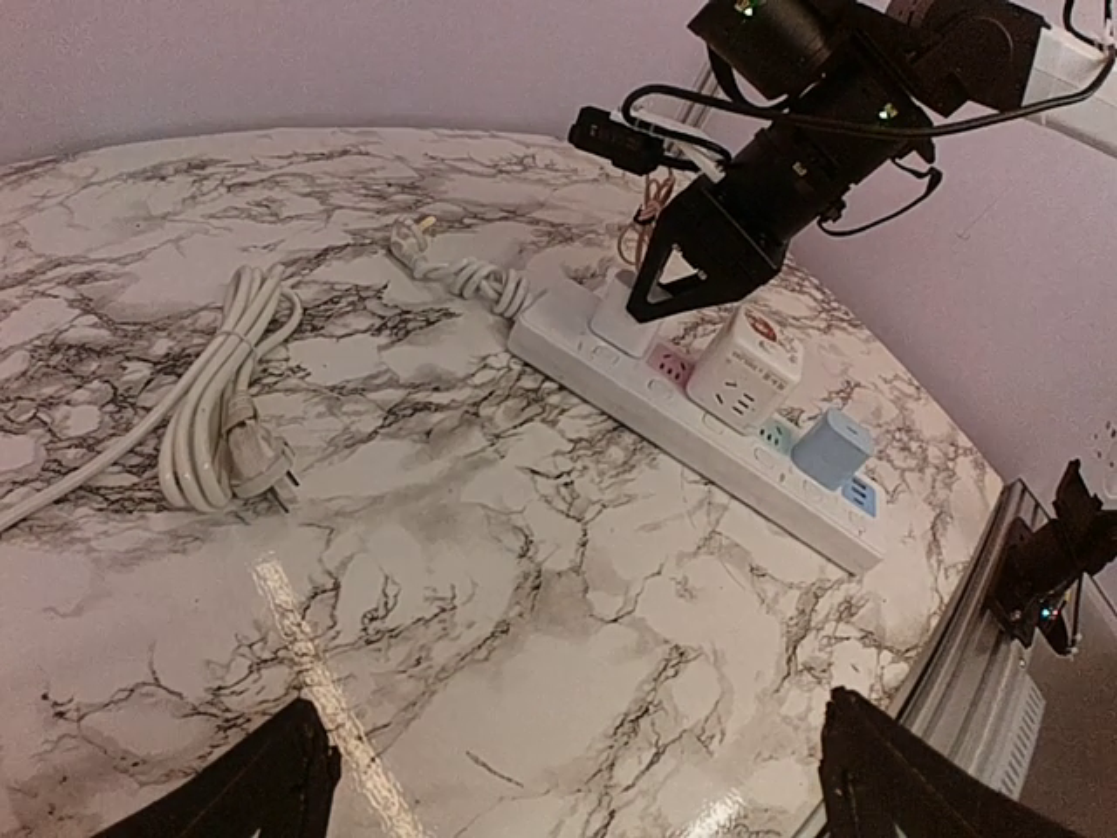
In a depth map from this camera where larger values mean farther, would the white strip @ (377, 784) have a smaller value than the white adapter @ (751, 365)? yes
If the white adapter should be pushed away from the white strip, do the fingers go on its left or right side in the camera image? left
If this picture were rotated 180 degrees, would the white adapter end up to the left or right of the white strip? left
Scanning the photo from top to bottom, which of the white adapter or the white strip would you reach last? the white strip
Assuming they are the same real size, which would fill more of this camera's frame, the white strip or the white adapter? the white strip
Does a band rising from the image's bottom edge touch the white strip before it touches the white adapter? yes
